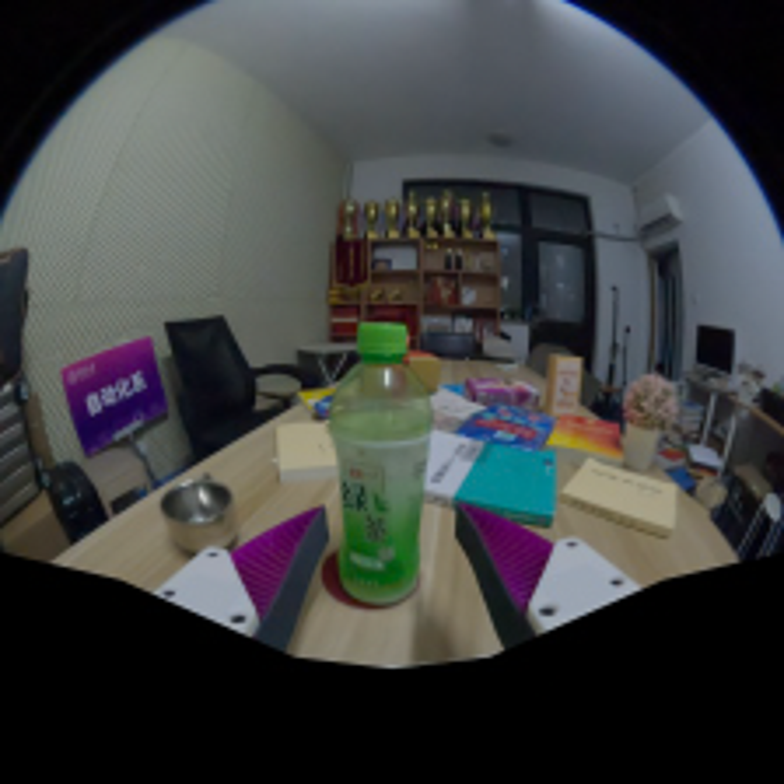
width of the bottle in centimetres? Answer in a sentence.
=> To grasp the bottle, the gripper must open about 4.8 cm.
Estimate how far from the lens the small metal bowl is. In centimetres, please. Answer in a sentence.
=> The range from the camera to the small metal bowl is 24.7 cm.
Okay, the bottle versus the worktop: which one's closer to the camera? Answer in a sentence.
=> Of the bottle and the worktop, the one in front from the camera's view is the bottle.
